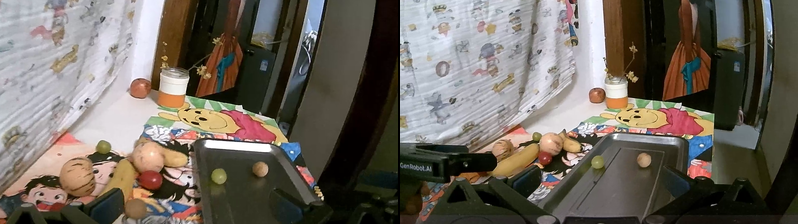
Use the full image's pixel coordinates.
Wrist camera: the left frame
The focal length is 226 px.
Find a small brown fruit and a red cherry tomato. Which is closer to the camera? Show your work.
Small brown fruit: at (135, 208), depth: about 26.0 cm
Red cherry tomato: at (151, 179), depth: about 31.8 cm
Compare the depths: 26.0 < 31.8
Closer: small brown fruit
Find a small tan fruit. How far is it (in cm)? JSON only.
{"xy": [260, 169], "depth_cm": 39.9}
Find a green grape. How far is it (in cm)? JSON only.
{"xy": [218, 176], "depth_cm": 36.4}
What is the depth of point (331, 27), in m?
1.291
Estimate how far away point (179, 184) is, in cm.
35.4
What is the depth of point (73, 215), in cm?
7.6
